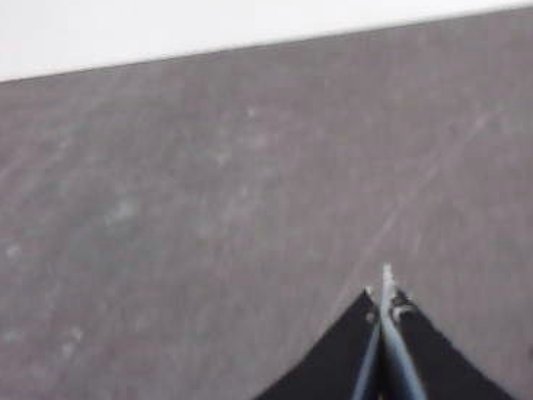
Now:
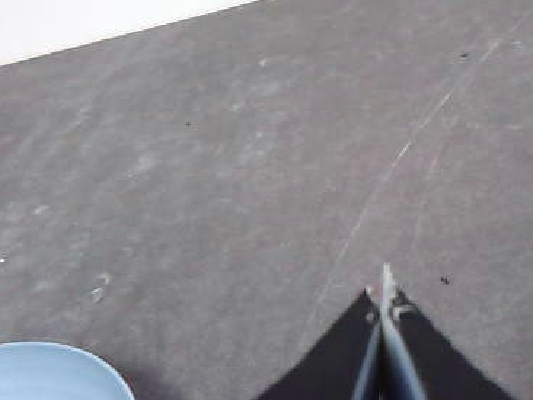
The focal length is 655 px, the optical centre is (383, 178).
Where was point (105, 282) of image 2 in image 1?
[76, 339]
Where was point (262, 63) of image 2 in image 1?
[251, 113]
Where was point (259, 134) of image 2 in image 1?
[245, 191]
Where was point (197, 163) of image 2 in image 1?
[179, 216]
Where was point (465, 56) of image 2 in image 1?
[452, 130]
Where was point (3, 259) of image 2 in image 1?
out of view
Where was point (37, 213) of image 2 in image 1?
[9, 253]
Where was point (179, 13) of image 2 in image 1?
[170, 51]
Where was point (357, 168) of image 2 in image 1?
[341, 238]
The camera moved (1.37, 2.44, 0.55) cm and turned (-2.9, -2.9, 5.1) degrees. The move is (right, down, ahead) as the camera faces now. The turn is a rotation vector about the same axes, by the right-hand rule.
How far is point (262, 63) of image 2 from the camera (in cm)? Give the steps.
Match in image 1: (251, 113)
Lens distortion: small
Without the rotation = (251, 113) rotated by (2.9, 2.9, -5.1) degrees = (278, 91)
Shift in y = 91 - 63 = 28 px
Pixels from centre = 91 - 178 = -87 px
Depth = (focal length × move down - pixels from centre × move ahead) / shift = (655 × 2.44 - (-87) × 0.55) / 28 = (1598.2 - (-47.85)) / 28 = 1646.05 / 28 = 58.8 cm
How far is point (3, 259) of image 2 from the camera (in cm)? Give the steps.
Match in image 1: out of view, so can't triangulate
Estimated depth ≈ 41.2 cm
